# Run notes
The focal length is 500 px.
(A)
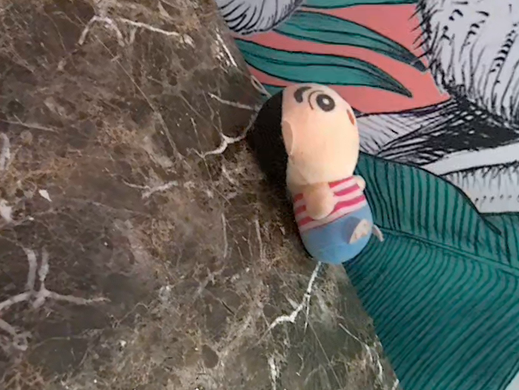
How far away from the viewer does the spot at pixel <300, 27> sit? 0.661 metres.
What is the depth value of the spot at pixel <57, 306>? 0.266 metres.
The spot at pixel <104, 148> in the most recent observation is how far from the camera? 0.352 metres.
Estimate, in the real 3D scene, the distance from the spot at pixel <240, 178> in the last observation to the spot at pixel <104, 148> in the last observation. 0.168 metres.
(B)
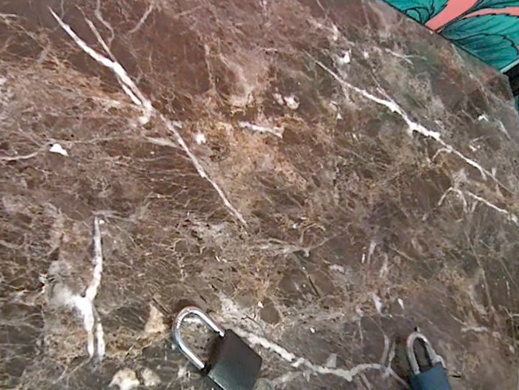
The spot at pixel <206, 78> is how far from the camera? 0.367 metres.
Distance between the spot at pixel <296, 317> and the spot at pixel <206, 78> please 0.169 metres.
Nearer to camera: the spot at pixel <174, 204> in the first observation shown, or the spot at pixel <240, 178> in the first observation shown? The spot at pixel <174, 204> in the first observation shown.
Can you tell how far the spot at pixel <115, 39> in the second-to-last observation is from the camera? 0.421 metres.
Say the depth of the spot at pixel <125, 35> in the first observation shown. 0.436 metres.
